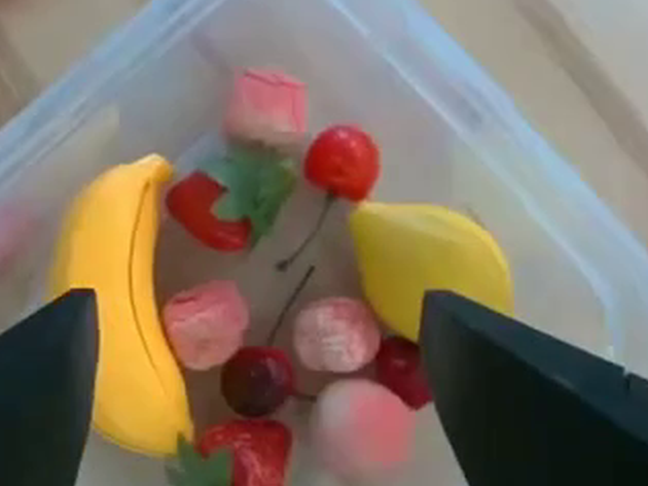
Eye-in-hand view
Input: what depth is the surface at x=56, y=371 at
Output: 0.078 m
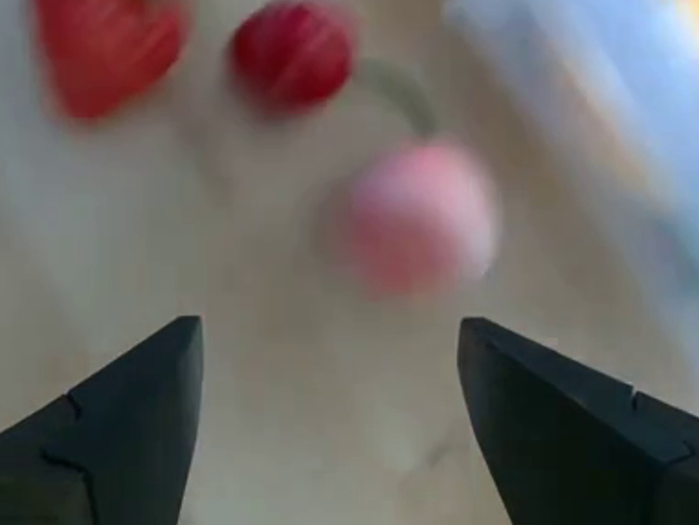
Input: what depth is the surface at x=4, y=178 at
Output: 0.121 m
